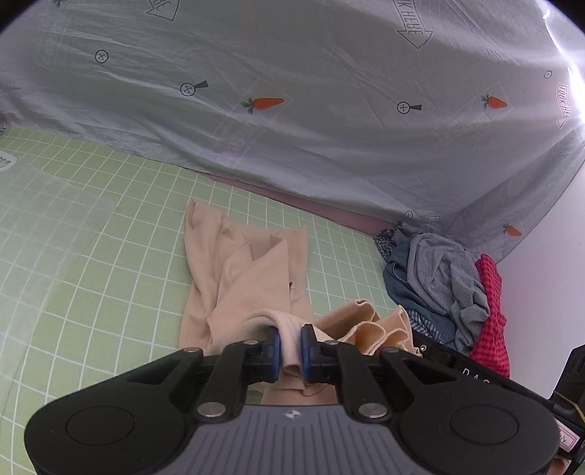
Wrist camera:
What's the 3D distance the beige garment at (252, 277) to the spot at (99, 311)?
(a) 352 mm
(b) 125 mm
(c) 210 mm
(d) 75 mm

(c) 210 mm

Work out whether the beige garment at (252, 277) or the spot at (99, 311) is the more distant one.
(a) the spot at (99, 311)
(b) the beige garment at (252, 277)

(b) the beige garment at (252, 277)

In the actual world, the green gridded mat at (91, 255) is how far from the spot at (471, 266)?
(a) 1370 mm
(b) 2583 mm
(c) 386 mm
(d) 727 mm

(d) 727 mm

